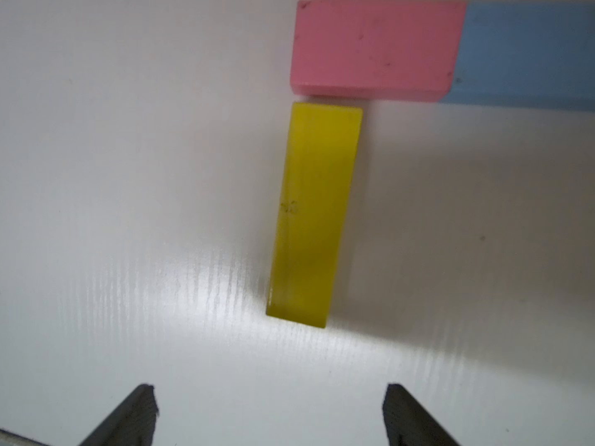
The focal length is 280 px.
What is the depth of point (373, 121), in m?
0.12
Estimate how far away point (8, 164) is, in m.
0.16
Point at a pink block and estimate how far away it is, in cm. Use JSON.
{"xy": [375, 50], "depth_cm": 10.7}
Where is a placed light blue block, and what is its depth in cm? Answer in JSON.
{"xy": [554, 57], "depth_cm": 9.9}
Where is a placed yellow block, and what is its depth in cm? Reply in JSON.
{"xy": [315, 211], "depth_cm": 12.2}
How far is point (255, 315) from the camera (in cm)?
14.7
